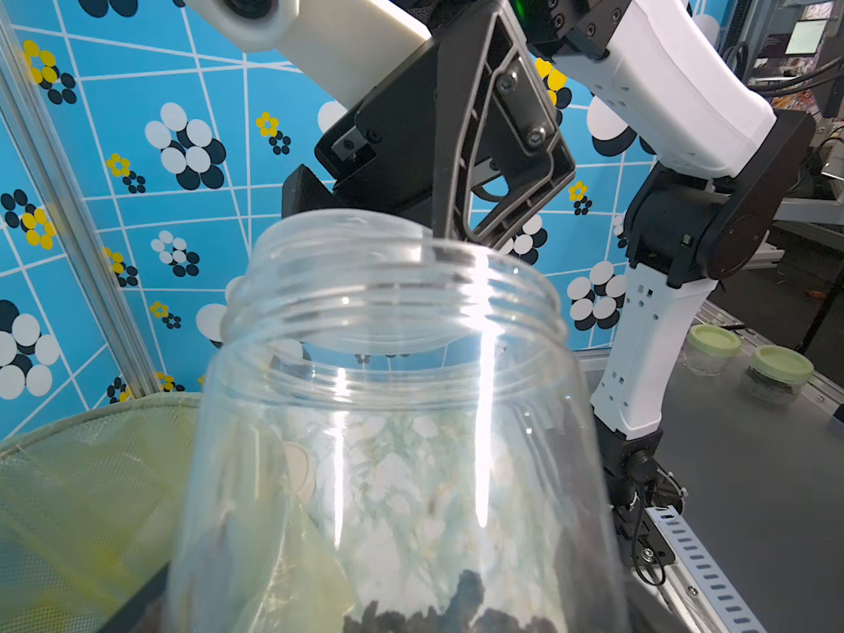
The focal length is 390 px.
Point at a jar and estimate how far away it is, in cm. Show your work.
Pixel: (713, 344)
Edge pixels: (700, 375), (719, 327)
Size in the image = √((719 − 700)² + (375 − 327)²) = 52 px
True size ≈ 9.2 cm
Depth = focal length × true size / size in the image = 390 × 9.2 / 52 = 69.0 cm
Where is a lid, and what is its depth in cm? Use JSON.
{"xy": [775, 361], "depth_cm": 66.2}
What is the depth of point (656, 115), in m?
0.27
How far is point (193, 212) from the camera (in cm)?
63.3
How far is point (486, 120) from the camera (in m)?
0.13
